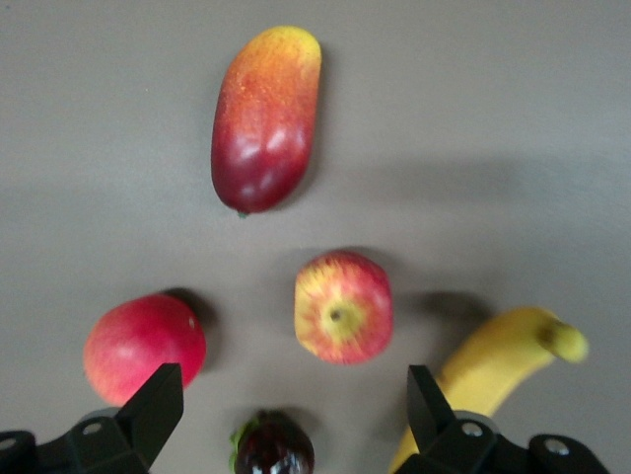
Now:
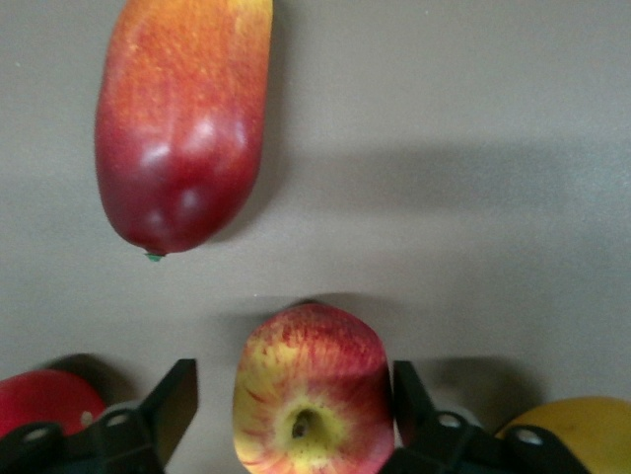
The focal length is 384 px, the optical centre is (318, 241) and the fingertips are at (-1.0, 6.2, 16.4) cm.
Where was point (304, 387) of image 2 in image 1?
[339, 290]
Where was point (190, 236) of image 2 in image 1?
[267, 202]
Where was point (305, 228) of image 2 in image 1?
[336, 202]
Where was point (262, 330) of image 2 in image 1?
[309, 263]
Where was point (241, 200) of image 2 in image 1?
[299, 180]
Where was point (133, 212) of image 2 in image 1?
[236, 186]
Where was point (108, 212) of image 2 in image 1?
[218, 187]
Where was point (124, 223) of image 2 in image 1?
[229, 193]
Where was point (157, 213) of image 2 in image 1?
[250, 187]
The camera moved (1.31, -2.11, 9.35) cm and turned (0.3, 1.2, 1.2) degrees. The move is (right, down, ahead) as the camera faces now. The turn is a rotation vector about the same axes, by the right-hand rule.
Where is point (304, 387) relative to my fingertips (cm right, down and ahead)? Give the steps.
In image 1: (339, 290)
Lens distortion: small
Corrected for the turn = (339, 290) rotated by (-0.3, -1.2, -1.2) degrees = (332, 292)
Disparity in y = 292 - 387 = -95 px
Pixels from centre = 292 - 241 = 51 px
Depth = (focal length * move down - pixels from centre * move ahead) / disparity = (384 * (-2.11) - 51 * 9.35) / (-95) = (-810.24 - 476.85) / (-95) = -1287.09 / (-95) = 13.5 cm
Right of the camera = (x - centre x) * depth / focal length = (304 - 318) * 13.5 / 384 = -0.5 cm
Down from the camera = (y - centre y) * depth / focal length = (387 - 241) * 13.5 / 384 = 5.1 cm
Offset = (right, down, depth) - fingertips = (-0.5, 5.1, 13.5) - (-1.0, 6.2, 16.4) = (0.5, -1.1, -2.9) cm
If I closed now, would that point be between the fingertips? maybe
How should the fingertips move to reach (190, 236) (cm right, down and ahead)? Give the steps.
In image 1: (267, 202)
Lens distortion: small
Corrected for the turn = (267, 202) rotated by (-0.3, -1.2, -1.2) degrees = (258, 205)
Disparity in x = 258 - 190 = 68 px
Pixels from centre = 258 - 318 = -60 px
Depth = (focal length * move right - pixels from centre * move ahead) / disparity = (384 * 1.31 - (-60) * 9.35) / 68 = (503.04 - (-561)) / 68 = 1064.04 / 68 = 15.6 cm
Right of the camera = (x - centre x) * depth / focal length = (190 - 318) * 15.6 / 384 = -5.2 cm
Down from the camera = (y - centre y) * depth / focal length = (236 - 241) * 15.6 / 384 = -0.2 cm
Offset = (right, down, depth) - fingertips = (-5.2, -0.2, 15.6) - (-1.0, 6.2, 16.4) = (-4.2, -6.4, -0.8) cm
If I closed now, would that point be between the fingertips? no
